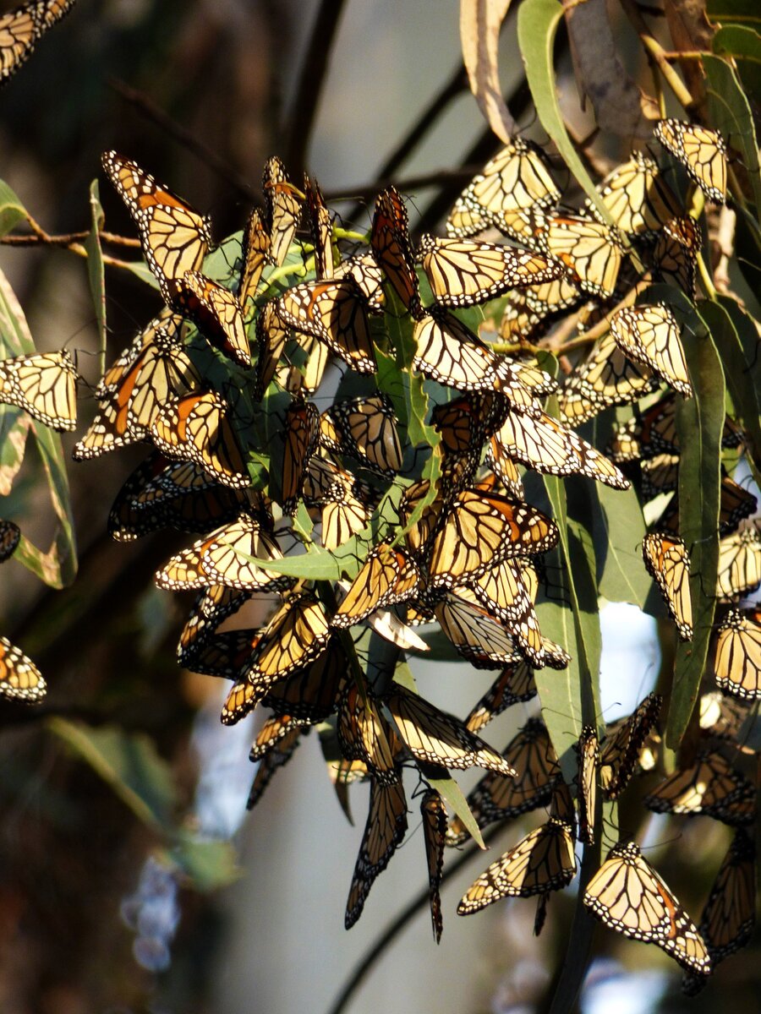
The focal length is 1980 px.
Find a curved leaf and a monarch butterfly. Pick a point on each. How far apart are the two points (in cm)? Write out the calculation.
Curved leaf: at (699, 509), depth ≈ 59.6 cm
Monarch butterfly: at (376, 842), depth ≈ 59.3 cm
Gap across the image ≈ 14.0 cm
Depth gap = 59.6 − 59.3 = 0.3 cm
Total distance = √(gap across the image² + depth gap²) = √(14.0² + 0.3²) = 14.0 cm
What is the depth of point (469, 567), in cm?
51.1
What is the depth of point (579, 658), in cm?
60.5
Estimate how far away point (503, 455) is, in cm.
54.3
